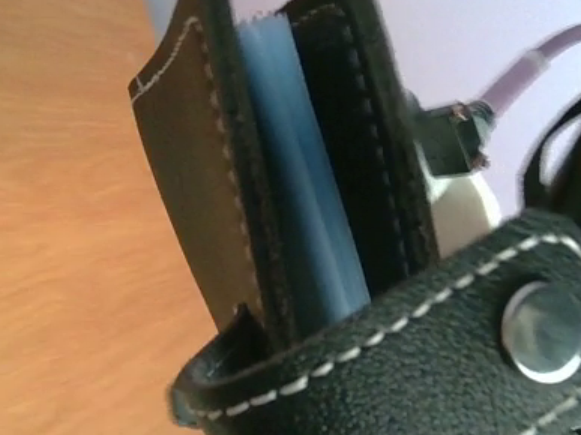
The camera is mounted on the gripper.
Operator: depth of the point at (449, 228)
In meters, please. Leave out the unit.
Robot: 0.202
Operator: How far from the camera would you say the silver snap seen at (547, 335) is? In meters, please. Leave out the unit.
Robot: 0.060
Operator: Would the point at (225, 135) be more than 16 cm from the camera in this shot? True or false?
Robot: False.
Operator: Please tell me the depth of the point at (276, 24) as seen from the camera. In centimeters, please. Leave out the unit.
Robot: 8.0
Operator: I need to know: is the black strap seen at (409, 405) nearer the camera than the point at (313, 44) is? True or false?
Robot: True.
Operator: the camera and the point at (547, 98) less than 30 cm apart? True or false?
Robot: False.
